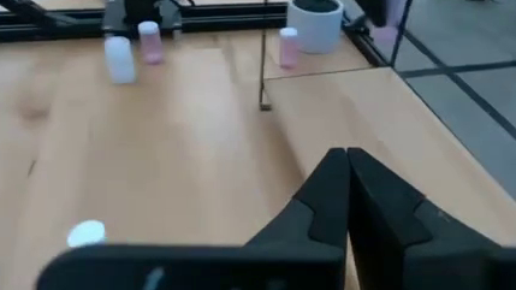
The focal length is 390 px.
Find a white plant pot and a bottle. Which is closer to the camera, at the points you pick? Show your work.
White plant pot: pixel (319, 24), depth ≈ 65.9 cm
Bottle: pixel (150, 39), depth ≈ 58.4 cm
Compare the depths: 58.4 < 65.9
Closer: bottle
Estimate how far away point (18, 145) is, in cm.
44.7
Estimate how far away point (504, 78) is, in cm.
245.8
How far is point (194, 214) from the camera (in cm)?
39.5
